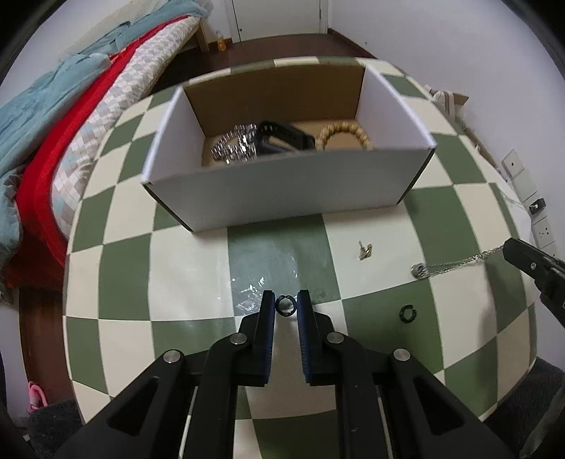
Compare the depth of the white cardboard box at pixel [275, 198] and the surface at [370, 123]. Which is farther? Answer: surface at [370, 123]
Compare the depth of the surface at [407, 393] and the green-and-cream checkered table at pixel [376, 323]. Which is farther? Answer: green-and-cream checkered table at pixel [376, 323]
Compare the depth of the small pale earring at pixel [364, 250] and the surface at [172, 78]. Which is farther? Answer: surface at [172, 78]
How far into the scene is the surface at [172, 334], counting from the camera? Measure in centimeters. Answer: 13.5
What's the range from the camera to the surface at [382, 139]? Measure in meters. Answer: 0.158
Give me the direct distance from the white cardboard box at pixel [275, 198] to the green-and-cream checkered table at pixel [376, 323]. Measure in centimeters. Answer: 10.8
